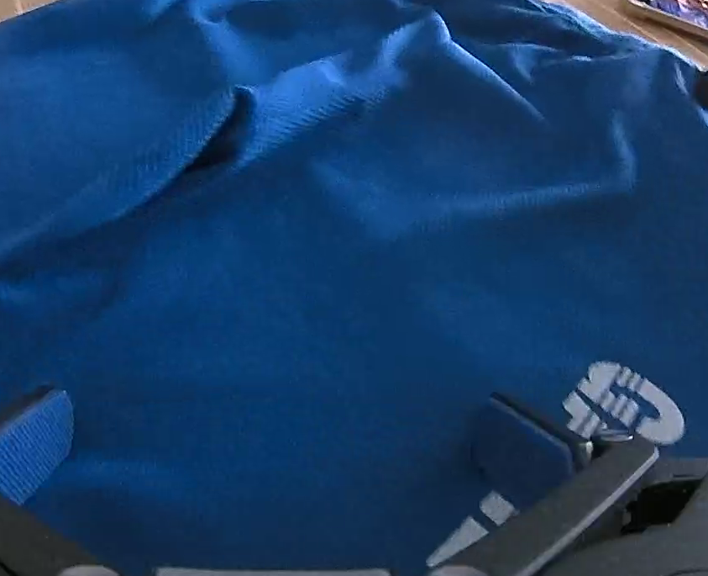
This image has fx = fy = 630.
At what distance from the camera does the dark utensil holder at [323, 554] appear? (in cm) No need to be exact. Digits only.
dark utensil holder not found
